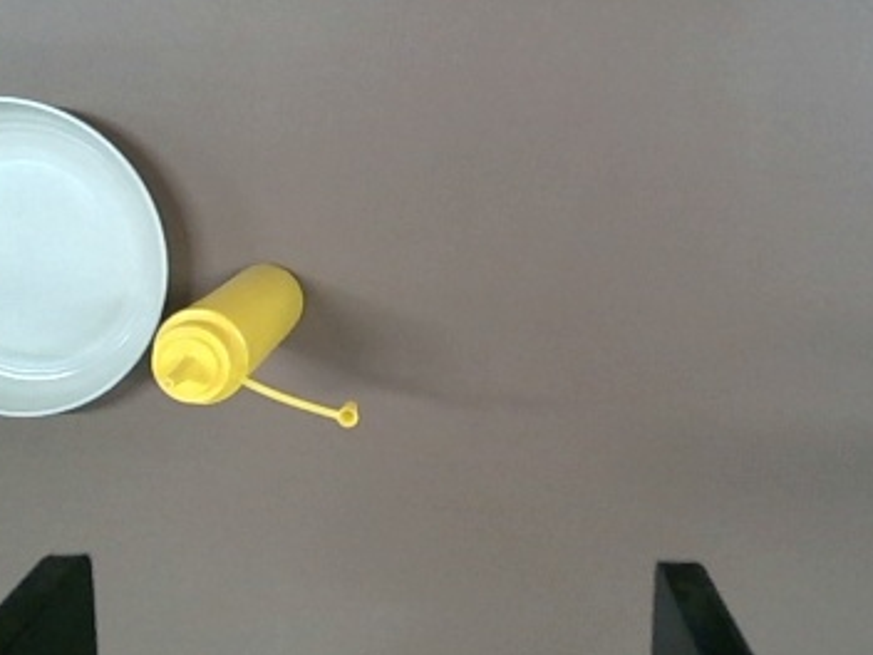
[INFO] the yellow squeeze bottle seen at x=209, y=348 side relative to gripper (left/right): Left
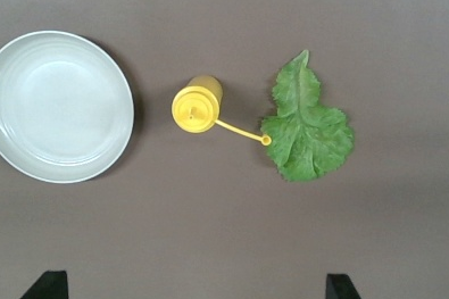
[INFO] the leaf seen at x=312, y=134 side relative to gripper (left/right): Right
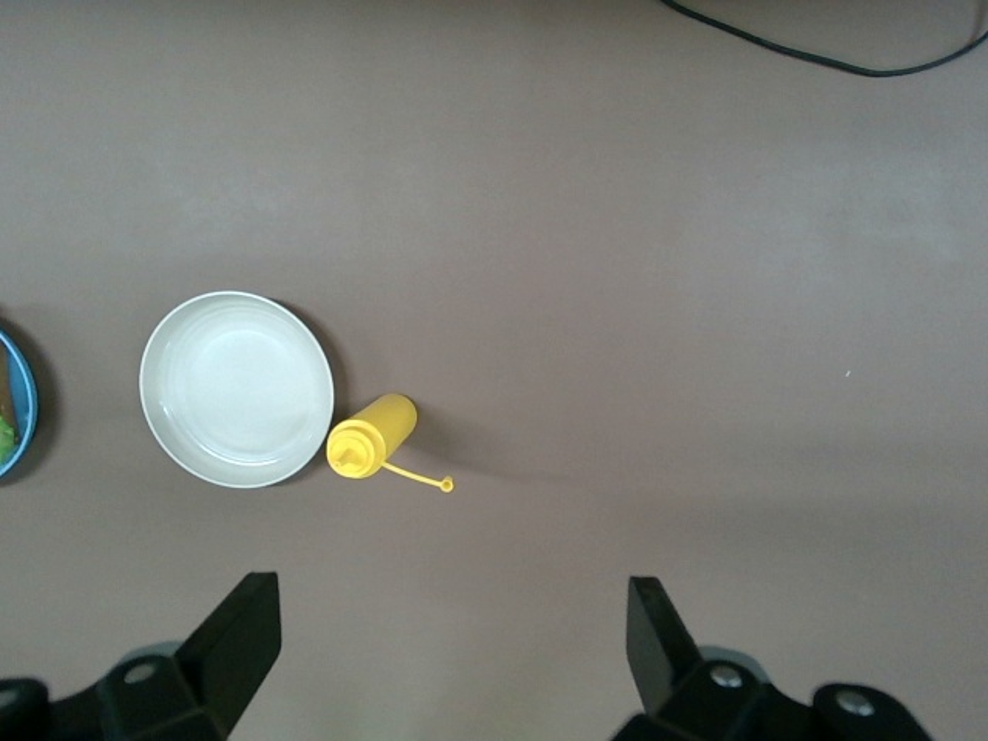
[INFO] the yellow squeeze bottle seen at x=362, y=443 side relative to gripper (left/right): Left
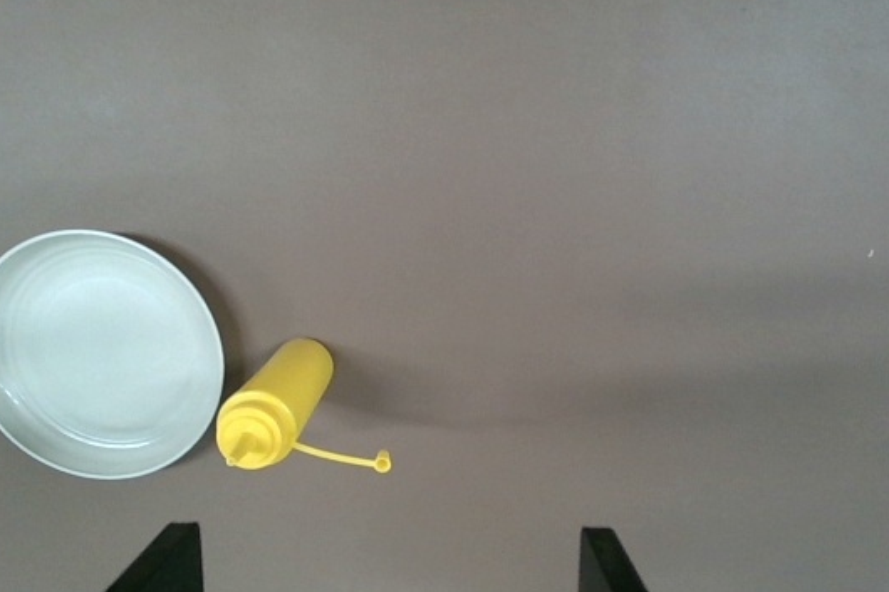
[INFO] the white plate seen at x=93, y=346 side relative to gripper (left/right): Left
